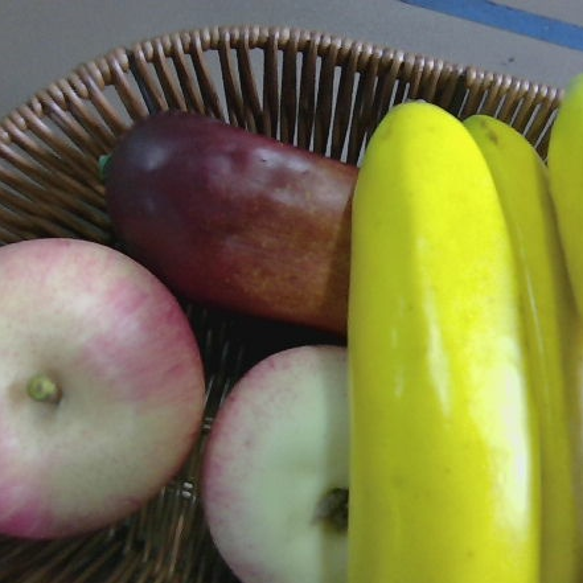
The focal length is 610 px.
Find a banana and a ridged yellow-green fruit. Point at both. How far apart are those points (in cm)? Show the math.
Banana: at (575, 581), depth ≈ 13.5 cm
Ridged yellow-green fruit: at (443, 492), depth ≈ 12.2 cm
Offset in the image plane ≈ 4.0 cm
Depth offset = 13.5 - 12.2 = 1.3 cm
Total distance = √(offset in the image plane² + depth offset²) = √(4.0² + 1.3²) = 4.2 cm
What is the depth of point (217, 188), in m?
0.176
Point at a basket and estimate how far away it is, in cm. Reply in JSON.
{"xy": [308, 89], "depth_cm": 20.6}
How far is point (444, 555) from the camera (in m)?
0.120
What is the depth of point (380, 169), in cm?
15.5
